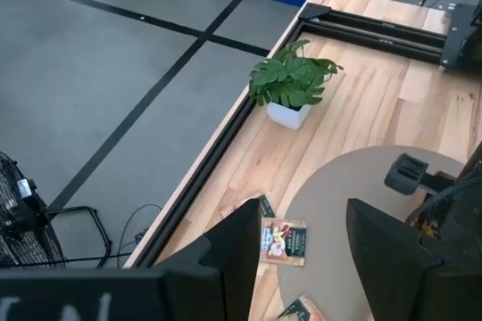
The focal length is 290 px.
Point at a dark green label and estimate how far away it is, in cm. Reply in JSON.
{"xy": [295, 241], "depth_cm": 42.6}
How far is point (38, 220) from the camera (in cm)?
102.9
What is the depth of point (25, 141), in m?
1.632
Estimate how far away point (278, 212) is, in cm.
45.7
